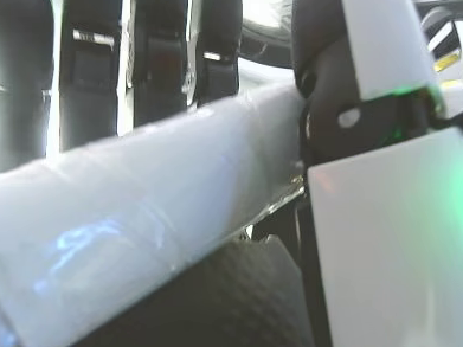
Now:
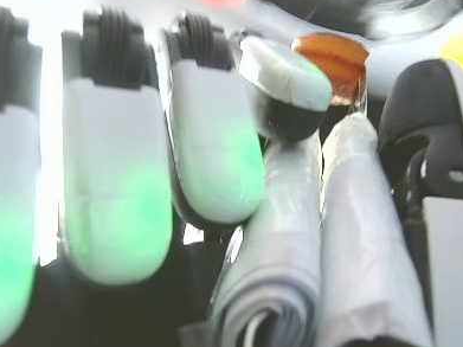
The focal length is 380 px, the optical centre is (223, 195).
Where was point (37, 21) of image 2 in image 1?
hidden
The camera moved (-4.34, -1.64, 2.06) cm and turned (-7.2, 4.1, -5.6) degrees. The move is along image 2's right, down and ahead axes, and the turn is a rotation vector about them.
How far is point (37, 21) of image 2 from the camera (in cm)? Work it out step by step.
Match in image 1: hidden, so can't triangulate
Depth by eye: about 33.0 cm
